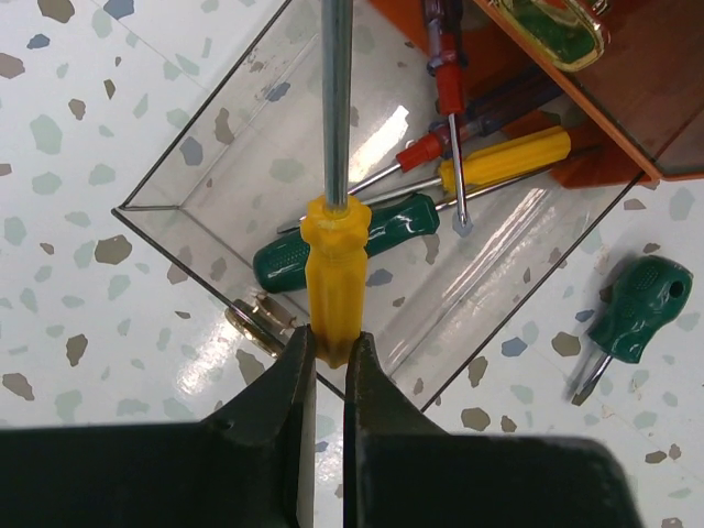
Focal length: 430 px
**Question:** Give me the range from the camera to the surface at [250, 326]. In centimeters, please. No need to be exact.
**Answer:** 20

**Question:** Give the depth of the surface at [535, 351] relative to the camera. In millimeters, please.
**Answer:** 258

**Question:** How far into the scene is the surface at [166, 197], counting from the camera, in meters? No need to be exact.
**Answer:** 0.24

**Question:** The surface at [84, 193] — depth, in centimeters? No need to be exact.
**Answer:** 23

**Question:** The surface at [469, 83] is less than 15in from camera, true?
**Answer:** Yes.

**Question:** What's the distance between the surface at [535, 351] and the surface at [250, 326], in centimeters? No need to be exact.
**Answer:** 17

